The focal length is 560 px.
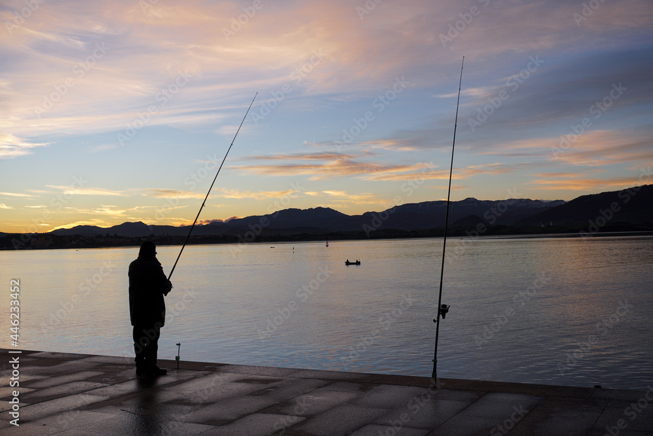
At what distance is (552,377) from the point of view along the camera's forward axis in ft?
44.8

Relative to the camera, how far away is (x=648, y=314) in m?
24.5

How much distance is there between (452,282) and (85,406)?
131 ft

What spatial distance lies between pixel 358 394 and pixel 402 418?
98 centimetres

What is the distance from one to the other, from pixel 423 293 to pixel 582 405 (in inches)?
1237

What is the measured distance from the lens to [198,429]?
528cm

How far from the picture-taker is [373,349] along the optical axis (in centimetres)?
1752

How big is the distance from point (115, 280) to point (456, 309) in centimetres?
3818

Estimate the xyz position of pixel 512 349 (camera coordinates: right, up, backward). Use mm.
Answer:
(5886, -4158, -17703)

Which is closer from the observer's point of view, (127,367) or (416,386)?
(416,386)

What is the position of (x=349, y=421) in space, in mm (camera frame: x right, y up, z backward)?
(219, -1976, -5438)

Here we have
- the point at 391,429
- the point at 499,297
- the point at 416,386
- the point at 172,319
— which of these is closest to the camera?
the point at 391,429

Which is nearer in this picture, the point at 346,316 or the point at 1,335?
the point at 1,335

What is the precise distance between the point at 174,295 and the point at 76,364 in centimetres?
3149

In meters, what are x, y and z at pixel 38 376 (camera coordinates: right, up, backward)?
(-3.87, -2.13, -7.52)

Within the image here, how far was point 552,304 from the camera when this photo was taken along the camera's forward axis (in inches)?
1150

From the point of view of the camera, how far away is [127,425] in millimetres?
5430

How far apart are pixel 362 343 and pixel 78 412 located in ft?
44.7

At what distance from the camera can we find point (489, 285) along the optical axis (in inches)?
1582

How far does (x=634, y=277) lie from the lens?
43125mm

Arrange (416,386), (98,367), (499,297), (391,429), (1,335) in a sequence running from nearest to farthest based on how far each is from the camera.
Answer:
(391,429) → (416,386) → (98,367) → (1,335) → (499,297)

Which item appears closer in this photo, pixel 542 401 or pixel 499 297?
pixel 542 401

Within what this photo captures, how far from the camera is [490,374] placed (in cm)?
1416
